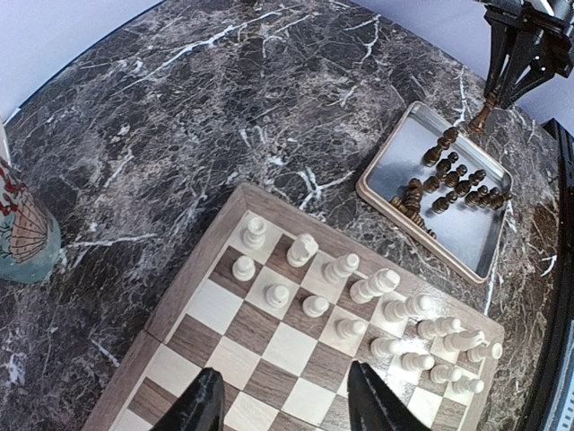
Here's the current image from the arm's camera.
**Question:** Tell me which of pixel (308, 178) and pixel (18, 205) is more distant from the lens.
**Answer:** Pixel (308, 178) is the farther one.

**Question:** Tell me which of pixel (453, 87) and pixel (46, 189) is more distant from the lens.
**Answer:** Pixel (453, 87) is the farther one.

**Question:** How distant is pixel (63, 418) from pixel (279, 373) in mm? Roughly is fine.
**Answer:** It's about 192 millimetres.

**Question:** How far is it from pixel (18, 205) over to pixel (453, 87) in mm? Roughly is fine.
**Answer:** It's about 540 millimetres.

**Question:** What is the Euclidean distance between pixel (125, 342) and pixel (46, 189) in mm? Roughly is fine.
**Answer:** My estimate is 176 millimetres.

